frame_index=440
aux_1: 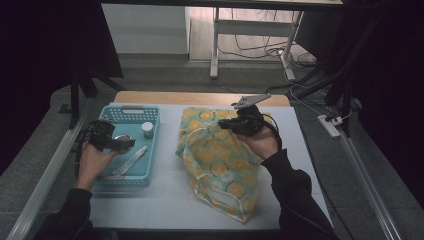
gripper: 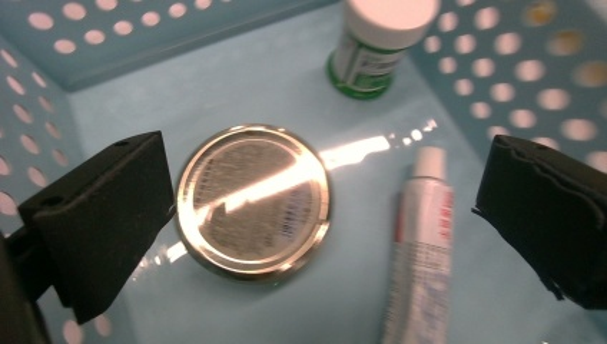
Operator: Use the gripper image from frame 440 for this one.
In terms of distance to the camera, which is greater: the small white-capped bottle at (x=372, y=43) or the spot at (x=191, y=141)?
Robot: spot at (x=191, y=141)
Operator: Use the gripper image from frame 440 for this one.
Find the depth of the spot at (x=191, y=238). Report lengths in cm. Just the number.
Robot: 12.8
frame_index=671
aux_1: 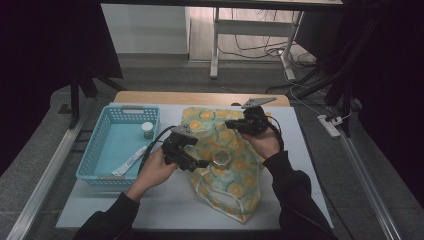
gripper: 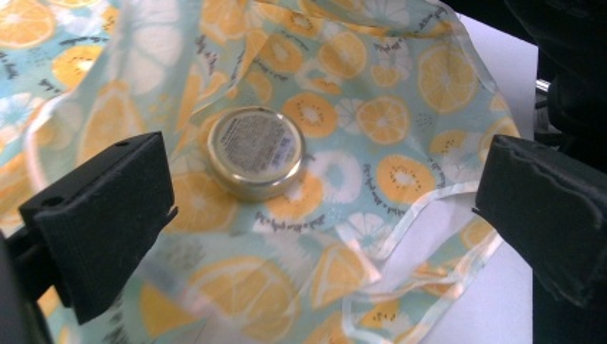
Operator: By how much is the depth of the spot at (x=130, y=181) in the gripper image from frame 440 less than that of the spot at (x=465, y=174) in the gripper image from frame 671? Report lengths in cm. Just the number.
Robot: 18.0
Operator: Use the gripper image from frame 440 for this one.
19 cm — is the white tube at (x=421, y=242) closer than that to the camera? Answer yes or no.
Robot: yes
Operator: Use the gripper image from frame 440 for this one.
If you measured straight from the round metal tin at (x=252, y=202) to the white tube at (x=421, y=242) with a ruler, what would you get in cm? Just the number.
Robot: 7.5
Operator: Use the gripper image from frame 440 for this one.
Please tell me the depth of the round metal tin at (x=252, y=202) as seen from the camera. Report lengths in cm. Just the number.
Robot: 13.3
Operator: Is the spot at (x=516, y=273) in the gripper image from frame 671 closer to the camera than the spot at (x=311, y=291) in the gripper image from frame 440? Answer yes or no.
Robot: no
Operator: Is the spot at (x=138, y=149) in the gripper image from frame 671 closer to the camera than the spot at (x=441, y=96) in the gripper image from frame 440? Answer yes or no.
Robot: yes
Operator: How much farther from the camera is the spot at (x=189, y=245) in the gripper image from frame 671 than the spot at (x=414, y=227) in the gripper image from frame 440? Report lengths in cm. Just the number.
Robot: 5.4
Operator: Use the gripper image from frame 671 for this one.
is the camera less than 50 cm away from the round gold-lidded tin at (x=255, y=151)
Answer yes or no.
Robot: yes
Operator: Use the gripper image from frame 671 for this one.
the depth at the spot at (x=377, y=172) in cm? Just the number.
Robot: 25.2
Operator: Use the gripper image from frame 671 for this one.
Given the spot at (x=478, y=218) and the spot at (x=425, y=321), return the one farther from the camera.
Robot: spot at (x=478, y=218)
